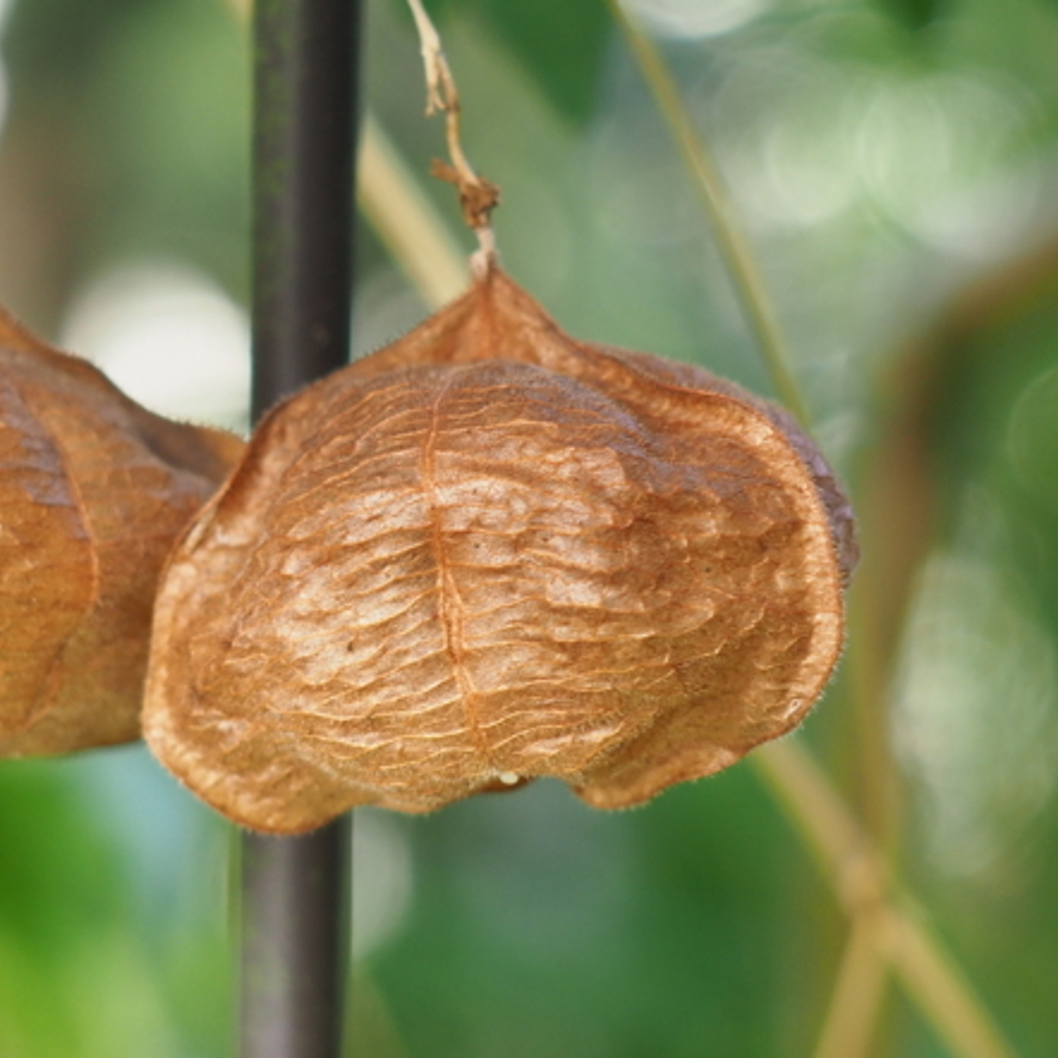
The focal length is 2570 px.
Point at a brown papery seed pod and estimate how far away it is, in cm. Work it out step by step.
Location: (494, 580)
Edge pixels: (151, 654), (846, 508)
Apparent span = sqrt((846 - 151)^2 + (654 - 508)^2) = 710 px
Real span ≈ 2.8 cm
Depth = focal length * real span / apparent span = 2570 * 2.8 / 710 = 10.1 cm
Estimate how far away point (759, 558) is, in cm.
10.2
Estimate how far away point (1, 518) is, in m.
0.105
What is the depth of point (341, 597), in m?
0.100
